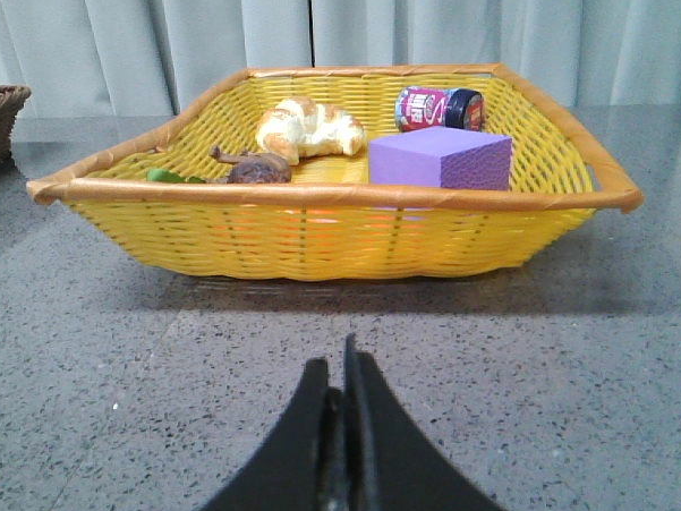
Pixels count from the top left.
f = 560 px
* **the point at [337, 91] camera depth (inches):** 23.4
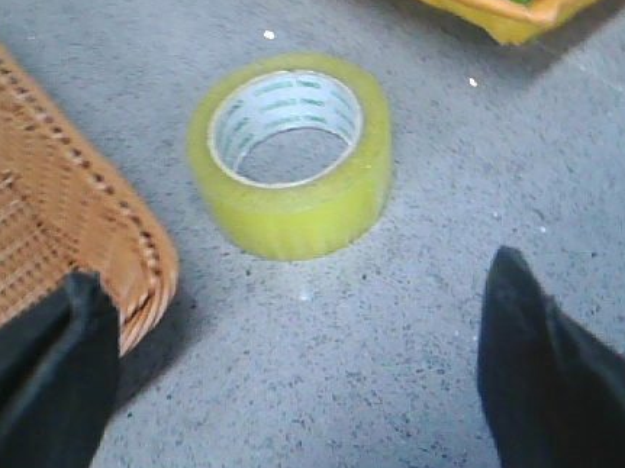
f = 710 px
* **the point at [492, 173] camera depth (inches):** 15.5
